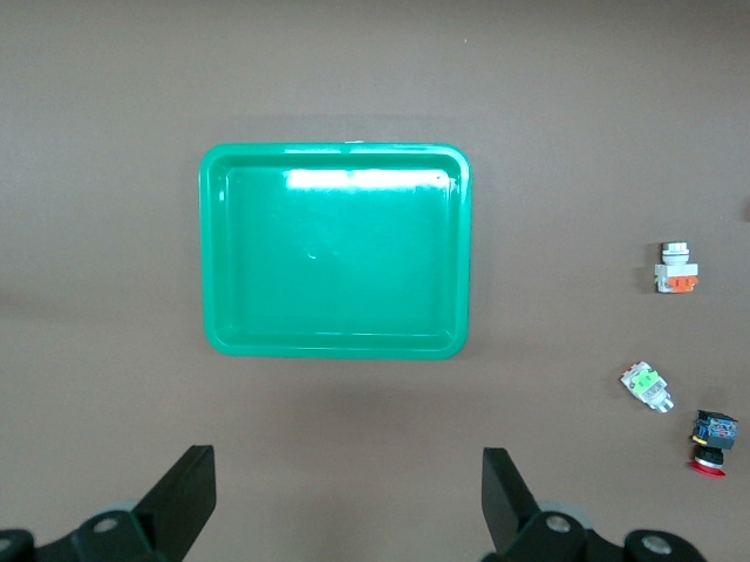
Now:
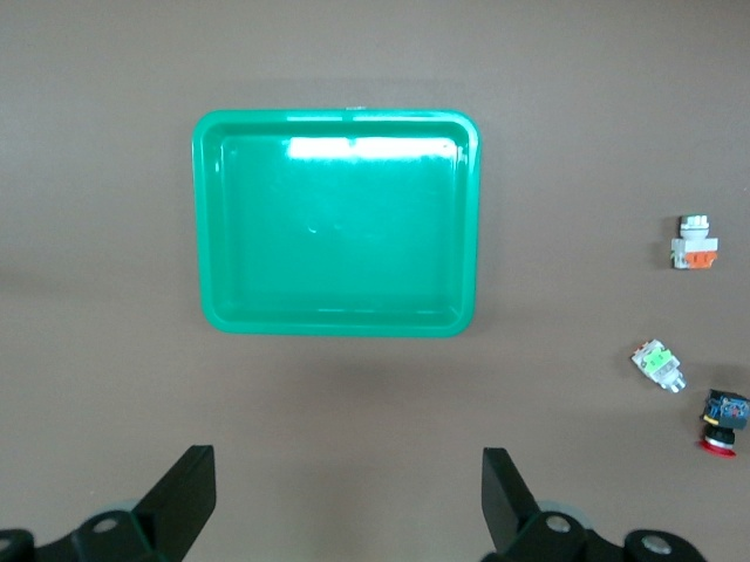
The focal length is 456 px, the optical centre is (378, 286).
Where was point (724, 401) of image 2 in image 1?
[712, 421]
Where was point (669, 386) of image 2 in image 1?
[658, 407]
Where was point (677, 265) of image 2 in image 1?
[661, 289]
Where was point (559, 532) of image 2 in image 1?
on the gripper
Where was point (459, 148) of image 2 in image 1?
[452, 179]
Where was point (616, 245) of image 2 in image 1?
[603, 270]
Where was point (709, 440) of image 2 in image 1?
[699, 461]
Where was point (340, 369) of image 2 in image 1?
[338, 391]
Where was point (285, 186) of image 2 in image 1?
[286, 215]
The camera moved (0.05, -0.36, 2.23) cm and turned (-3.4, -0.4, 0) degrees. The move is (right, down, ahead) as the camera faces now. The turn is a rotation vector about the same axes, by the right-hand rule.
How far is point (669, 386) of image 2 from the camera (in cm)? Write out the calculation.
Match in image 1: (658, 407)
Lens distortion: small
Without the rotation = (658, 407) rotated by (3.4, 0.4, 0) degrees = (658, 379)
Shift in x = 658 - 669 = -11 px
Pixels from centre = 658 - 378 = 280 px
Depth = (focal length * move right - pixels from centre * move ahead) / shift = (456 * 0.05 - 280 * 2.23) / (-11) = (22.8 - 624.4) / (-11) = -601.6 / (-11) = 54.7 cm
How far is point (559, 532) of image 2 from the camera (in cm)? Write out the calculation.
Match in image 1: it moves with the camera, so can't triangulate
Estimated depth ~ 10.0 cm
